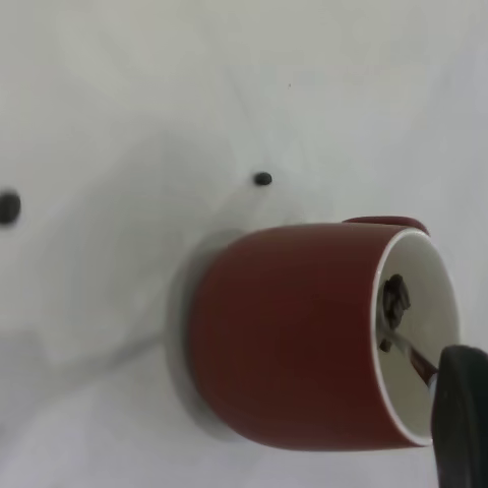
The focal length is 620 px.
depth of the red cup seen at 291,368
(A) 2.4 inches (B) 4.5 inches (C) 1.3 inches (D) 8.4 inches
(D)
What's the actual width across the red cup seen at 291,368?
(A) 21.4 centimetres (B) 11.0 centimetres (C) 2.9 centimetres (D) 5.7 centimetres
(B)
